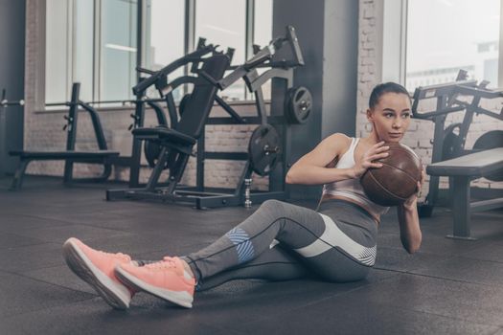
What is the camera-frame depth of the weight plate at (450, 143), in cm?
431.2
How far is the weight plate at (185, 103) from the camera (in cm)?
507.2
